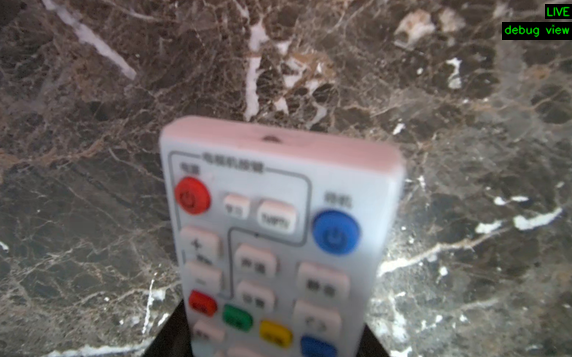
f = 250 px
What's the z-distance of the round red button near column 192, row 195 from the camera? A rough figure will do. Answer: 0.05 metres
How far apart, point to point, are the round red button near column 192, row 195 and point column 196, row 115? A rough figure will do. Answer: 0.07 metres
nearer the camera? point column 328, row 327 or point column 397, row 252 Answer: Point column 328, row 327
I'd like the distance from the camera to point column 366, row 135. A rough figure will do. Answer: 0.11 metres
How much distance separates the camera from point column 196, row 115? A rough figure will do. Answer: 0.11 metres
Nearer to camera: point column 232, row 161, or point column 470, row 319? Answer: Point column 232, row 161
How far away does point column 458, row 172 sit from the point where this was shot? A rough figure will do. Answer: 0.12 metres
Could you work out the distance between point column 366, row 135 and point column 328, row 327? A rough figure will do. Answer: 0.08 metres
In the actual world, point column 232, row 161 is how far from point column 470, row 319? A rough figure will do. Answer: 0.16 metres
